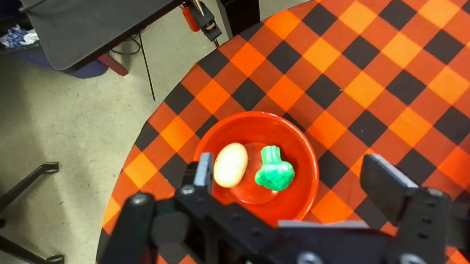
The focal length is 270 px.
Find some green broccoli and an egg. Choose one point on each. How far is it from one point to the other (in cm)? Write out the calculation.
Green broccoli: pixel (274, 174), depth ≈ 33.4 cm
Egg: pixel (230, 163), depth ≈ 37.2 cm
Offset in the image plane ≈ 5.6 cm
Depth offset = 37.2 - 33.4 = 3.8 cm
Distance = √(offset in the image plane² + depth offset²) = √(5.6² + 3.8²) = 6.8 cm
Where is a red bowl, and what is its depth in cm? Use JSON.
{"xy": [258, 129], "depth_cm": 39.2}
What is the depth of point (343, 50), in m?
0.411
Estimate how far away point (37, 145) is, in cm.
135.2
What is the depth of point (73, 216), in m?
1.282
